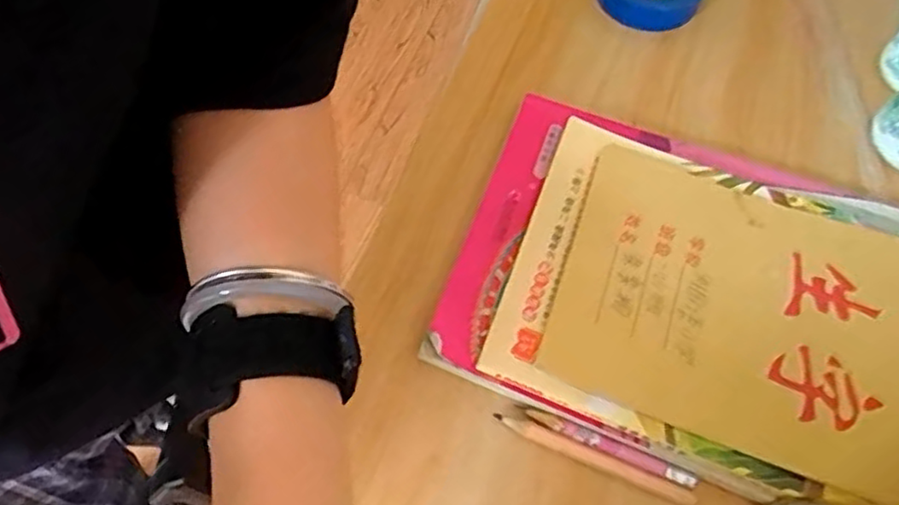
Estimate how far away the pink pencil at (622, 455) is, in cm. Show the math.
Edges: (527, 409), (696, 485)
Real span across the view ≈ 8.4 cm
Span in pixels = √((696 − 527)² + (485 − 409)²) = 185 px
Focal length ≈ 670 px
Distance = focal length × real span ÷ span in pixels = 670 × 8.4 ÷ 185 = 30.4 cm
